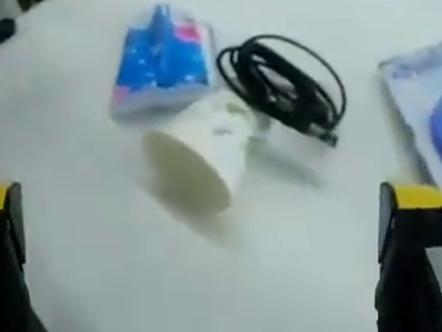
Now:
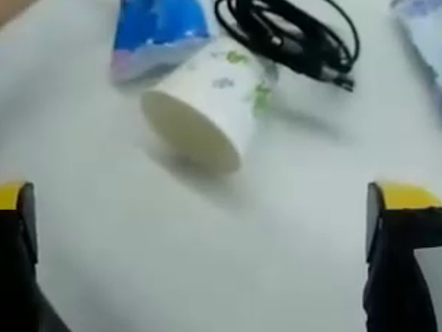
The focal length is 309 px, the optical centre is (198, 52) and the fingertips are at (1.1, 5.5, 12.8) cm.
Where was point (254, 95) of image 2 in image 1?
[247, 144]
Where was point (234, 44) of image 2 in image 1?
[233, 96]
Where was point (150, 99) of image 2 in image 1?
[152, 139]
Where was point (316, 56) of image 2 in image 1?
[306, 113]
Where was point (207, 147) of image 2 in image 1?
[201, 187]
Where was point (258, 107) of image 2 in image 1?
[250, 154]
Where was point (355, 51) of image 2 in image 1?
[341, 109]
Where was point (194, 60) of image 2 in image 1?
[196, 107]
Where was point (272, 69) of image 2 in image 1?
[265, 122]
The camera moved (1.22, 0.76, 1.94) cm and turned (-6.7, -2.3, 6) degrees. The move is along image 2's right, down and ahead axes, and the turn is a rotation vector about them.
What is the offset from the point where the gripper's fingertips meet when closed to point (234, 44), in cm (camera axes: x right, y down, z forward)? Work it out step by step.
In image 1: (233, 96)
Lens distortion: small
Without the rotation = (233, 96) rotated by (6.7, 2.3, -6) degrees = (248, 55)
Parallax in x = 248 - 234 = 14 px
Pixels from centre = 248 - 198 = 50 px
Depth = (focal length * move right - pixels from centre * move ahead) / parallax = (309 * 1.22 - 50 * 1.94) / 14 = (376.98 - 97) / 14 = 279.98 / 14 = 20.0 cm
Right of the camera = (x - centre x) * depth / focal length = (234 - 198) * 20.0 / 309 = 2.3 cm
Down from the camera = (y - centre y) * depth / focal length = (44 - 52) * 20.0 / 309 = -0.5 cm
From the fingertips = (right, down, depth) - fingertips = (2.3, -0.5, 20.0) - (1.1, 5.5, 12.8) = (1.2, -6.0, 7.2) cm
If I closed now, would that point be between the fingertips? no
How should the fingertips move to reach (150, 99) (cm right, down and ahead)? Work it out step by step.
In image 1: (152, 139)
Lens distortion: small
Without the rotation = (152, 139) rotated by (6.7, 2.3, -6) degrees = (173, 104)
Parallax in x = 173 - 150 = 23 px
Pixels from centre = 173 - 198 = -25 px
Depth = (focal length * move right - pixels from centre * move ahead) / parallax = (309 * 1.22 - (-25) * 1.94) / 23 = (376.98 - (-48.5)) / 23 = 425.48 / 23 = 18.5 cm
Right of the camera = (x - centre x) * depth / focal length = (150 - 198) * 18.5 / 309 = -2.9 cm
Down from the camera = (y - centre y) * depth / focal length = (99 - 52) * 18.5 / 309 = 2.8 cm
From the fingertips = (right, down, depth) - fingertips = (-2.9, 2.8, 18.5) - (1.1, 5.5, 12.8) = (-4.0, -2.7, 5.7) cm
If I closed now, would that point be between the fingertips? no
